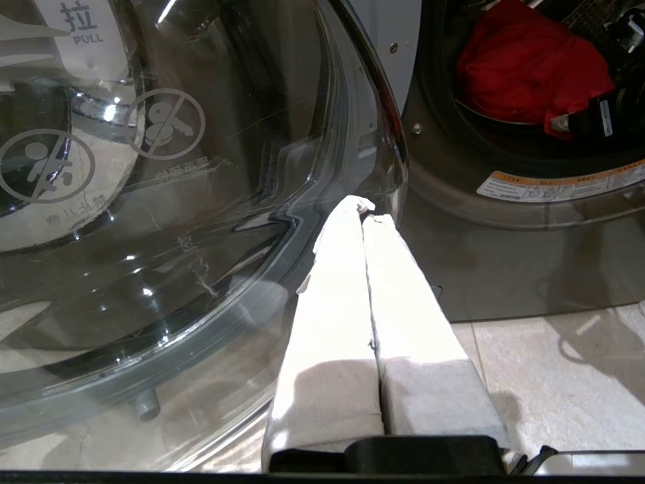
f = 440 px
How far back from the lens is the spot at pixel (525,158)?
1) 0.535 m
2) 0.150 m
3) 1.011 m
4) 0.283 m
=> 1
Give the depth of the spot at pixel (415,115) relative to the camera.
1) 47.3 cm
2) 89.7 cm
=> 1
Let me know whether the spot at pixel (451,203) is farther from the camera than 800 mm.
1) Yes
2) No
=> 2
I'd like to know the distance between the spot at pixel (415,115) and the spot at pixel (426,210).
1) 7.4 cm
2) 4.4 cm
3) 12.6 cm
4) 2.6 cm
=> 3
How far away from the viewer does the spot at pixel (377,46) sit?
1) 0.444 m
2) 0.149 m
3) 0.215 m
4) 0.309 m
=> 4
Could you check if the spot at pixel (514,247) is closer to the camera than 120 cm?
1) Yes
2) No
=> 1
